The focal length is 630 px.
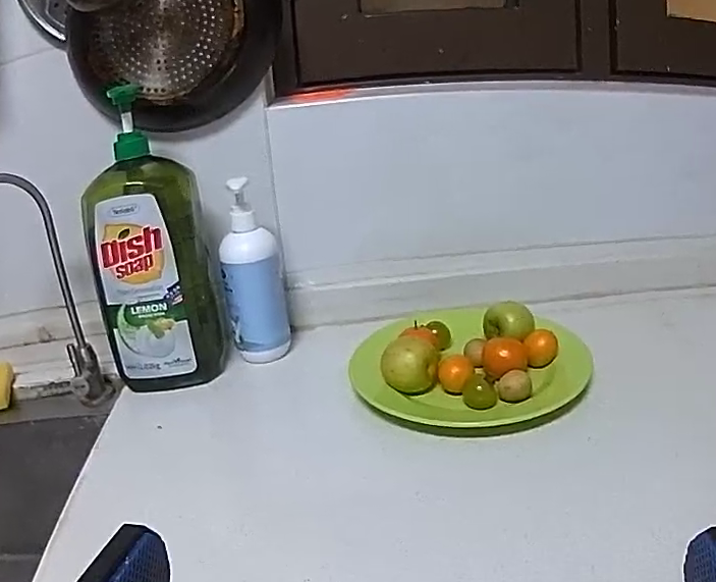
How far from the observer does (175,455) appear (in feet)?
1.63

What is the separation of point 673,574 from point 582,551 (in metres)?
0.06

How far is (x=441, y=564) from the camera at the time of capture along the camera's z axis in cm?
35.7

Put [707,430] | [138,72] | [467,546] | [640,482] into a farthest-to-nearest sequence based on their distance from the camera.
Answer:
1. [138,72]
2. [707,430]
3. [640,482]
4. [467,546]

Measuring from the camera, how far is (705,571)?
0.296ft

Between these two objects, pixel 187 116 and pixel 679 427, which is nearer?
pixel 679 427

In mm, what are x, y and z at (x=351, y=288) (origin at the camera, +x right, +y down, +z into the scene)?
(-7, -2, 704)

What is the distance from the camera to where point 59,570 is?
1.230 feet

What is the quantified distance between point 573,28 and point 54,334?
28.87 inches

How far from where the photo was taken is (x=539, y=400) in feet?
1.60

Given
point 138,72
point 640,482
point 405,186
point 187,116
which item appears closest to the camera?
point 640,482

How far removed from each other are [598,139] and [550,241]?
0.13 metres

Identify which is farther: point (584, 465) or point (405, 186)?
point (405, 186)

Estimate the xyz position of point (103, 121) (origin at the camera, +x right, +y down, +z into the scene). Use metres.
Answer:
(-0.280, -0.188, 0.630)

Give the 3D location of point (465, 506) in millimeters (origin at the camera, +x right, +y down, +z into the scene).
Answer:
(73, 147, 405)

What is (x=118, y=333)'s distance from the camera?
1.909 feet

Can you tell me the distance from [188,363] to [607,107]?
0.53 m

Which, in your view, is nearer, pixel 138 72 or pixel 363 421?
pixel 363 421

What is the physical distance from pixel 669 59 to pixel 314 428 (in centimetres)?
63.0

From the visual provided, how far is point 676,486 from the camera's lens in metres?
0.39

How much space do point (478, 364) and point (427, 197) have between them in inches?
8.39

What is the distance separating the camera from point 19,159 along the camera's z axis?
63.7cm

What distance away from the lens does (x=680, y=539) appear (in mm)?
341
